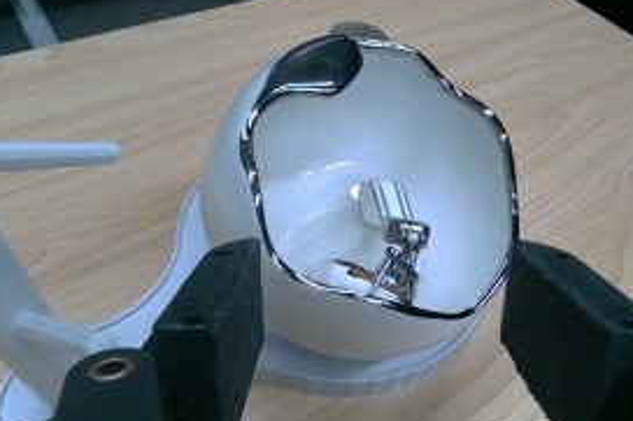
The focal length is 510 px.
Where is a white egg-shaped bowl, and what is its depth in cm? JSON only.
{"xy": [350, 115], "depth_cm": 24.1}
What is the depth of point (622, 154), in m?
0.369
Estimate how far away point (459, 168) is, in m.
0.240
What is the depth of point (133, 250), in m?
0.266
